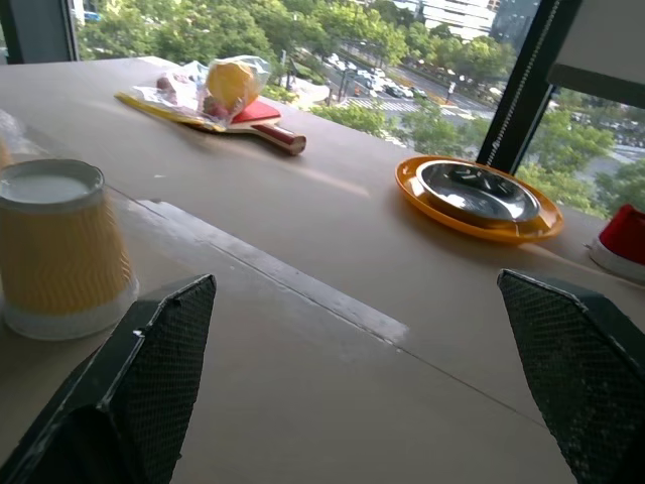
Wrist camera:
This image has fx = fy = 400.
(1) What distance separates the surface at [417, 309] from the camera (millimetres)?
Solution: approx. 296 mm
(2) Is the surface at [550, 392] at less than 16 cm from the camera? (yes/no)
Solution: yes
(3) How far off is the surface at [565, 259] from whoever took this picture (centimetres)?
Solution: approx. 40.4 cm
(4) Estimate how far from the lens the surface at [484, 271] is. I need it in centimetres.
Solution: approx. 36.1 cm
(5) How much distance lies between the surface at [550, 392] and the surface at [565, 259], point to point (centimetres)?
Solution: approx. 38.4 cm
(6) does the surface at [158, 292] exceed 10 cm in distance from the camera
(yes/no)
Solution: no
